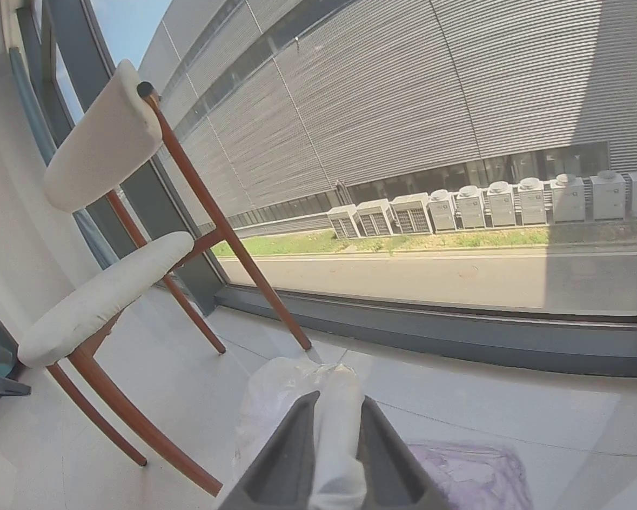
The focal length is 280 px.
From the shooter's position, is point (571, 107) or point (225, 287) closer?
point (571, 107)

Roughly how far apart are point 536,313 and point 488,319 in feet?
0.311

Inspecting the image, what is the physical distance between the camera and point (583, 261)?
33.3 centimetres

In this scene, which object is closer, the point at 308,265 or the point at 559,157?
the point at 559,157

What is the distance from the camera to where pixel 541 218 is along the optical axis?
0.353 m

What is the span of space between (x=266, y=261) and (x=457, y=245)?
63.7 cm

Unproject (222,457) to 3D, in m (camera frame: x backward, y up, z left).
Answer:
(-0.518, -0.443, 0.215)

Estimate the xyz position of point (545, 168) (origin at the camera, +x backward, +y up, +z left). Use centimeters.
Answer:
(-31.2, 12.3, -32.0)

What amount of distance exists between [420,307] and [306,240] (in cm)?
33.8

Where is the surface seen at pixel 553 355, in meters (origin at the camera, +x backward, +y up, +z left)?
(-0.353, -0.166, -0.384)

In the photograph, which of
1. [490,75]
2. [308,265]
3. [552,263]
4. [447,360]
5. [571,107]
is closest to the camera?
[571,107]

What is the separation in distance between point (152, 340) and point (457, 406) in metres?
1.282

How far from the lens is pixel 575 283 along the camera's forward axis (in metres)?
0.355

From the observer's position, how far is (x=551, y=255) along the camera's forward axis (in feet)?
1.203

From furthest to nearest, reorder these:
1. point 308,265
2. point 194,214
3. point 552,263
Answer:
1. point 194,214
2. point 308,265
3. point 552,263

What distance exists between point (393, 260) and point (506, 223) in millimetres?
253

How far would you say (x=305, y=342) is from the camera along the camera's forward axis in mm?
709

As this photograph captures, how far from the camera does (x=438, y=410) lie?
0.425 metres

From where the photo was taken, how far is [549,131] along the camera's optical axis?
0.282 meters

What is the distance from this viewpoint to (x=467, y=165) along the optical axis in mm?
389

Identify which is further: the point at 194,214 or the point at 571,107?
the point at 194,214

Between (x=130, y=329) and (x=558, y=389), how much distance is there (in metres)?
1.861

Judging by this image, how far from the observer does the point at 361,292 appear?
723mm
